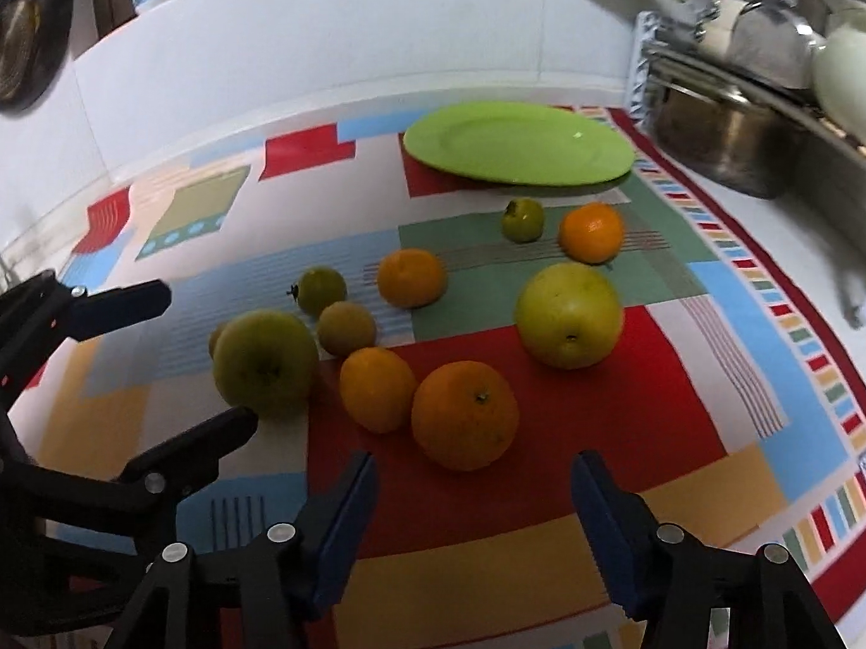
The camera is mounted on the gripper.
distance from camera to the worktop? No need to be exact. about 31 cm
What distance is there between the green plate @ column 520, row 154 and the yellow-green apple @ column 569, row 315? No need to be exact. about 25 cm
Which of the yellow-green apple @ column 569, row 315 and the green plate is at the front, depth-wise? the yellow-green apple
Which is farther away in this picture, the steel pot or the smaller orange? the steel pot
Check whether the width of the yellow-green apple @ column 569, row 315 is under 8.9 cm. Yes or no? yes
